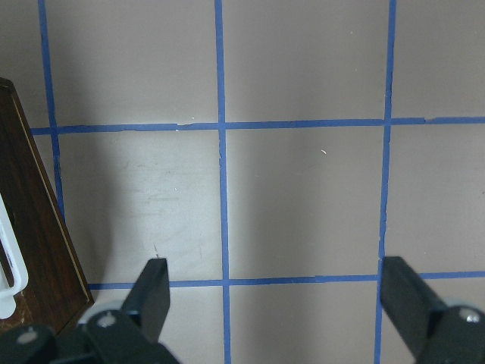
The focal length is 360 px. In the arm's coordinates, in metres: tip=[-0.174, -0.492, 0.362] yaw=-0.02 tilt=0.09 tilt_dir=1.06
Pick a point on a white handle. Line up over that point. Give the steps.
White handle: at (7, 236)
Going straight down, the gripper lands at: (251, 176)
Error right in the picture ~ -0.247 m
Error up in the picture ~ -0.036 m
Picture right, in the arm's axes = (cos(yaw), sin(yaw)) = (cos(-0.02), sin(-0.02)) = (1.000, -0.020)
Picture up, in the arm's axes = (-sin(yaw), cos(yaw)) = (0.020, 1.000)
Move = error right * picture right + error up * picture up = -0.247 * (1.000, -0.020) + (-0.036) * (0.020, 1.000) = (-0.248, -0.031) m
Goal = tip + move = (-0.174, -0.492) + (-0.248, -0.031) = (-0.422, -0.523) m
Distance to move = sqrt((-0.248)**2 + (-0.031)**2) = 0.250 m
Already lined up (within 0.02 m)? 0.250 >= 0.02, so no
